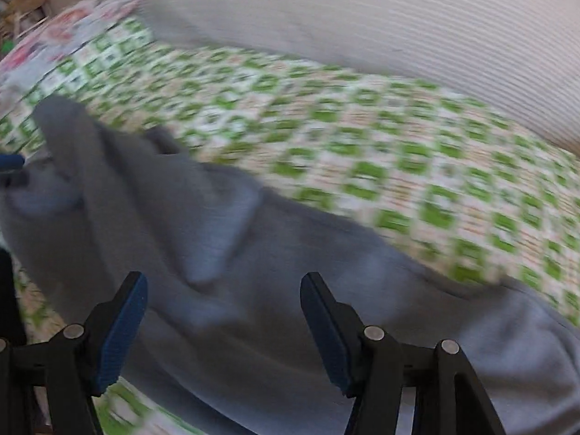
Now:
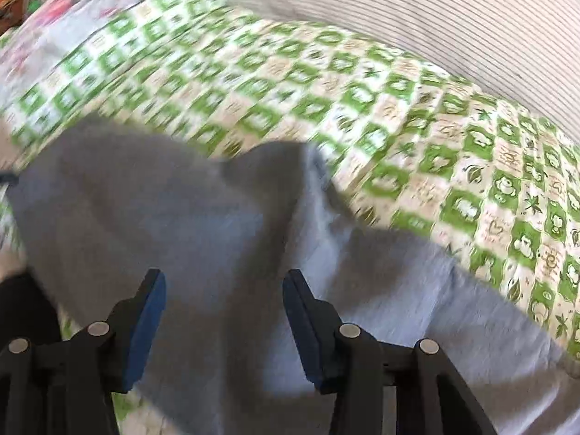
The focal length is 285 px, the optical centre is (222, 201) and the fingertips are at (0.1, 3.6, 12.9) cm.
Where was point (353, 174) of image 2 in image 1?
[210, 153]
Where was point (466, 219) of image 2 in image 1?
[293, 168]
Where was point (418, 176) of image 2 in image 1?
[260, 145]
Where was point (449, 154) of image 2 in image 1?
[293, 124]
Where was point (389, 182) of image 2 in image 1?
[235, 154]
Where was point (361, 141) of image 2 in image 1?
[222, 129]
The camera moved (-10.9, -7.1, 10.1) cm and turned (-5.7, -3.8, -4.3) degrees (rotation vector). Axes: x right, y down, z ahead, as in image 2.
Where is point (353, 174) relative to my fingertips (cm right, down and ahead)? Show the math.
Same point in image 1: (210, 153)
Lens distortion: too large to triangulate
Depth by eye ≈ 24.8 cm
Right of the camera ≈ 12.3 cm
Down from the camera ≈ -2.6 cm
Offset = (right, down, depth) − fingertips = (12.3, -2.6, 24.8) − (0.1, 3.6, 12.9) = (12.2, -6.2, 11.9) cm
Would closing now pinch that exact spot? no
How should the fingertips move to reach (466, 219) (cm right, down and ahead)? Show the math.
Same point in image 1: (293, 168)
Lens distortion: too large to triangulate
Depth by eye ≈ 17.4 cm
Right of the camera ≈ 20.6 cm
Down from the camera ≈ 1.5 cm
Offset = (right, down, depth) − fingertips = (20.6, 1.5, 17.4) − (0.1, 3.6, 12.9) = (20.5, -2.1, 4.5) cm
Would closing now pinch that exact spot? no
